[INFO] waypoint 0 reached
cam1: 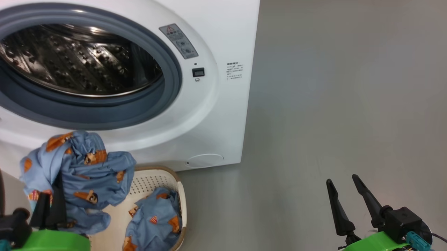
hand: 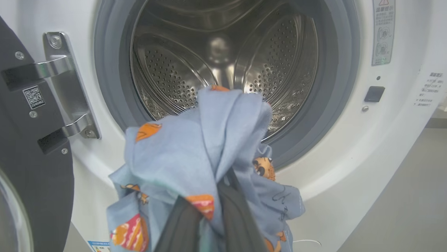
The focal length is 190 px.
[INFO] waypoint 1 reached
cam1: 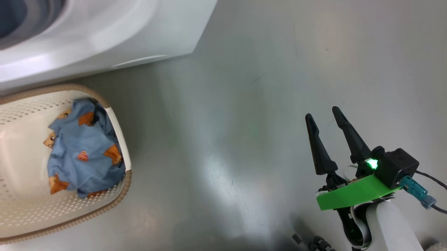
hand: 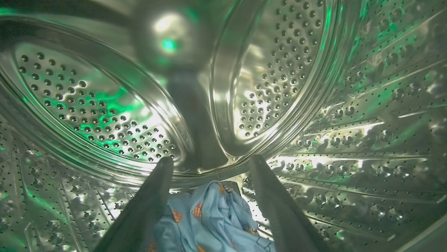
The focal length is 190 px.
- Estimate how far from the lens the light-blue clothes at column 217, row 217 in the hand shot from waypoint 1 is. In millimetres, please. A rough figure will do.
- 223 millimetres
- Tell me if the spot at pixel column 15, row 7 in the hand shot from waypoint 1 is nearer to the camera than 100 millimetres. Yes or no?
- no
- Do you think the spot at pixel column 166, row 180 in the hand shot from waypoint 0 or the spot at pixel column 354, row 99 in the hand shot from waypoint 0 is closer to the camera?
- the spot at pixel column 166, row 180 in the hand shot from waypoint 0
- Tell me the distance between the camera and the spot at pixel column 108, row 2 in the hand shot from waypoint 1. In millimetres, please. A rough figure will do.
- 201 millimetres
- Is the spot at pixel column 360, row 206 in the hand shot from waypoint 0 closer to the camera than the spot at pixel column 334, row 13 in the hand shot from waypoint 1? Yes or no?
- no
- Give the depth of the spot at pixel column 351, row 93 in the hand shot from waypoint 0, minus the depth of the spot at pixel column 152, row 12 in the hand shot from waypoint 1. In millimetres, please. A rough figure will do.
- 54 millimetres
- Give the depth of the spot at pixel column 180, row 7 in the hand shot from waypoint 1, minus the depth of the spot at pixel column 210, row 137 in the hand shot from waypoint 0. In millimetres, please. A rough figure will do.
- 143 millimetres
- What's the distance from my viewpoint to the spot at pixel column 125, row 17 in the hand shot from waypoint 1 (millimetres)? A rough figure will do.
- 217 millimetres
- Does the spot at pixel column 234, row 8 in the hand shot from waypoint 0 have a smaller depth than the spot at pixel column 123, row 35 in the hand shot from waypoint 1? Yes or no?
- no
